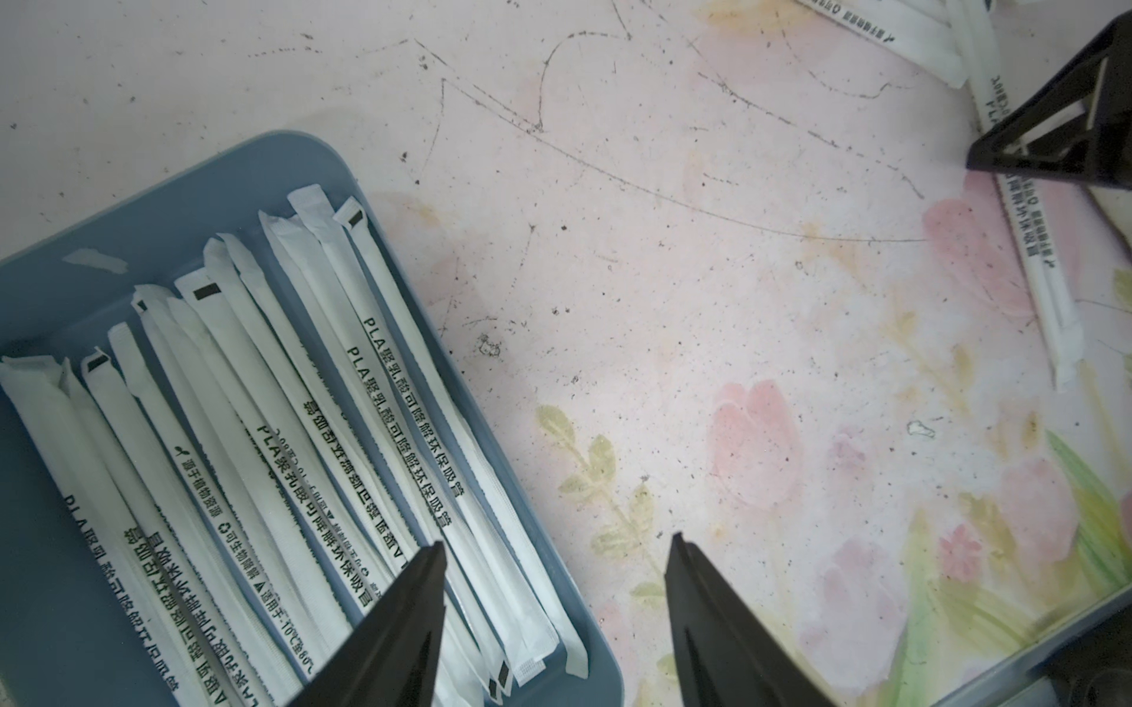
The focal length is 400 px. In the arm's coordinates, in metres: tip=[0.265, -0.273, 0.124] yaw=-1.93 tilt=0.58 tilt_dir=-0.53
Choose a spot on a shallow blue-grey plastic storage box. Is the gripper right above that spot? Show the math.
Shallow blue-grey plastic storage box: at (202, 207)
Going straight down, the gripper lands at: (536, 475)
Error right in the image ≈ -0.142 m
Error up in the image ≈ 0.112 m
Image right, in the arm's axes = (cos(yaw), sin(yaw)) = (cos(-1.93), sin(-1.93)) = (-0.352, -0.936)
Image up, in the arm's axes = (-sin(yaw), cos(yaw)) = (0.936, -0.352)
Move = error right × image right + error up × image up = -0.142 × (-0.352, -0.936) + 0.112 × (0.936, -0.352) = (0.155, 0.093) m
Target = tip + move = (0.265, -0.273) + (0.155, 0.093) = (0.420, -0.180) m
Distance to move = √(0.155² + 0.093²) = 0.181 m
Lined up (within 0.02 m)? 0.181 ≥ 0.02, so no
